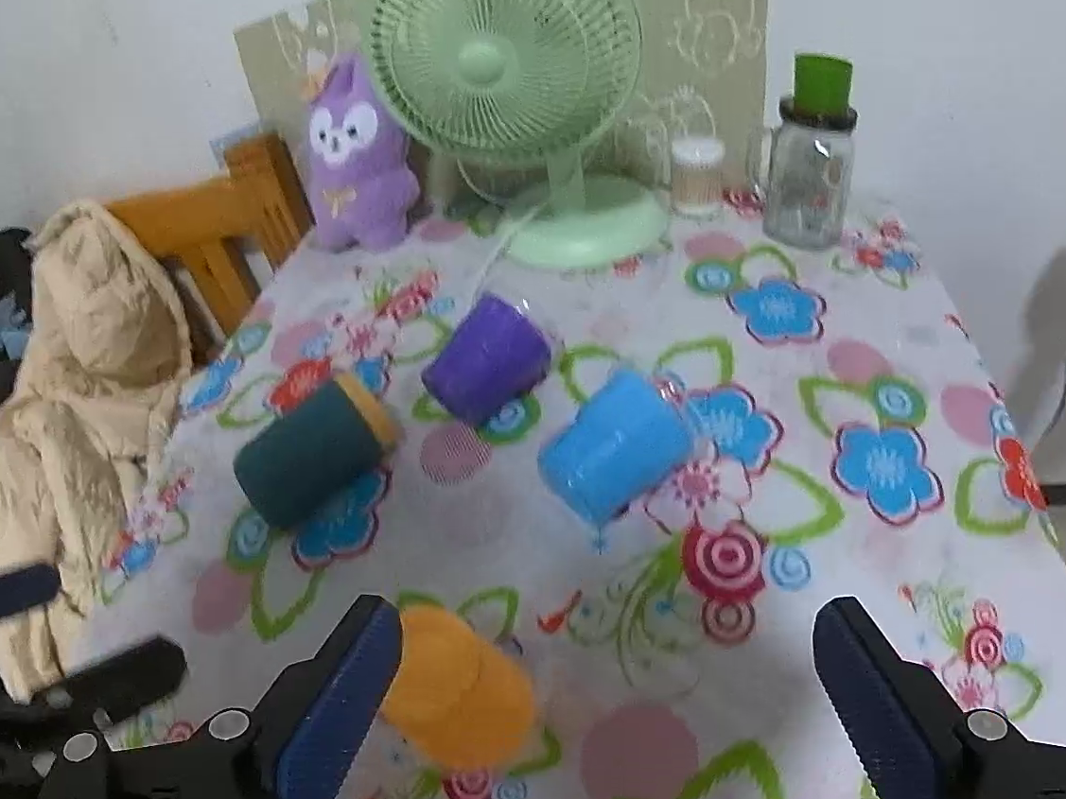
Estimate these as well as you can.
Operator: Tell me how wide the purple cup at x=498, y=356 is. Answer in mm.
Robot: 82 mm
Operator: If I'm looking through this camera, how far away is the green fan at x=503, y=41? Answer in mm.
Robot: 322 mm
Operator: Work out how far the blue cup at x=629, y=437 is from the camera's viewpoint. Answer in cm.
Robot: 31.4 cm
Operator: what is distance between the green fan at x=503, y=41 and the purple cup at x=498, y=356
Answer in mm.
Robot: 223 mm
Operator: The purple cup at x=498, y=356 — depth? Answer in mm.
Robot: 373 mm
